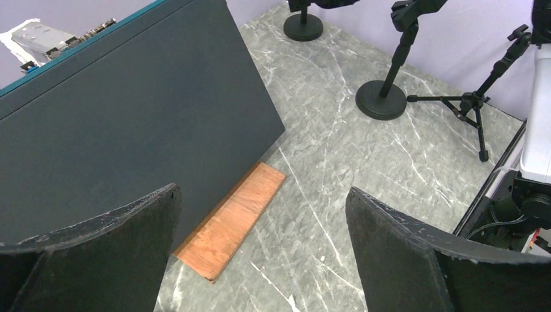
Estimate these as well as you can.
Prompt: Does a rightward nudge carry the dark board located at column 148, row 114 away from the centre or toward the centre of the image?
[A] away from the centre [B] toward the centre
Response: B

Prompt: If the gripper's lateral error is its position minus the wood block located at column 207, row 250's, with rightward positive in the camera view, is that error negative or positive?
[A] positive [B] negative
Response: A

